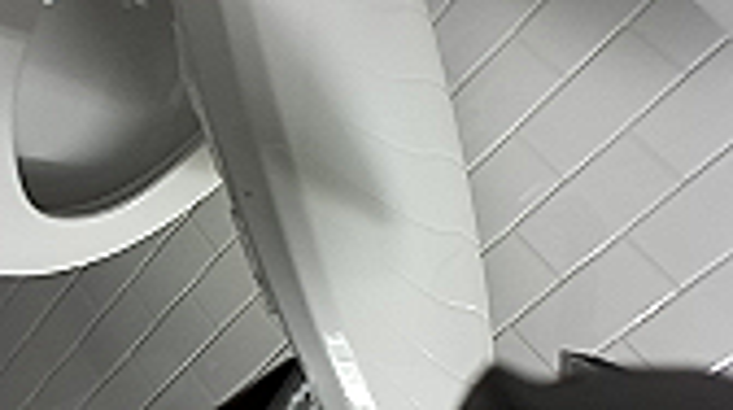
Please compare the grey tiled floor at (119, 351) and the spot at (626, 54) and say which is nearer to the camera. The spot at (626, 54)
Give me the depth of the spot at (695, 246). Around 391 mm
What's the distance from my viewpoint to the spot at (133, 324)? Around 538 mm
